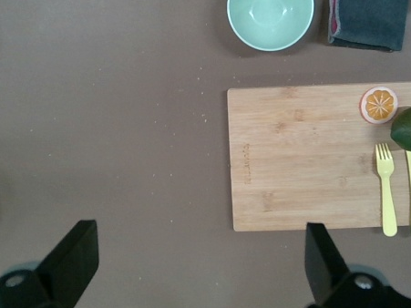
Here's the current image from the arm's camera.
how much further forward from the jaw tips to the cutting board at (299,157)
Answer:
39.1 cm
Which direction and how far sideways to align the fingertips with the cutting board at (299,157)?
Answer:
12.8 cm right
